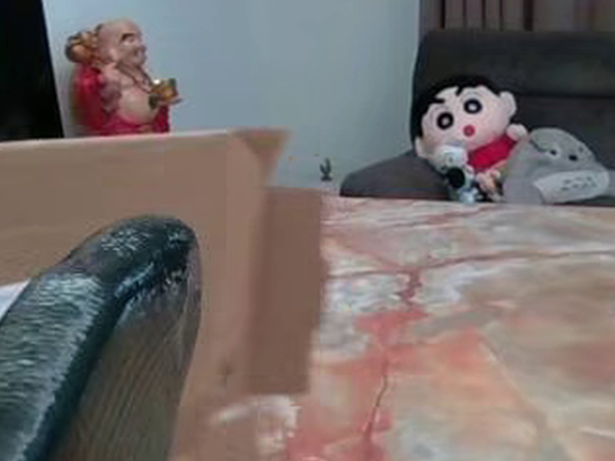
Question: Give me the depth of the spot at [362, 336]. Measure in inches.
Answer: about 22in

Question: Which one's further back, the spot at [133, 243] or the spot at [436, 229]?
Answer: the spot at [436, 229]

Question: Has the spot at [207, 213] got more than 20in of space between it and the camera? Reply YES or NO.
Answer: NO

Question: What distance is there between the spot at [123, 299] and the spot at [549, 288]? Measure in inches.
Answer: about 23in

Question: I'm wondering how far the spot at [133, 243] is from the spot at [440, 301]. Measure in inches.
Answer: about 21in

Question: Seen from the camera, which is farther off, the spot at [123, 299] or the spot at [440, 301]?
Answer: the spot at [440, 301]

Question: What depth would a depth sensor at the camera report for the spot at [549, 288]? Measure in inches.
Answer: about 24in

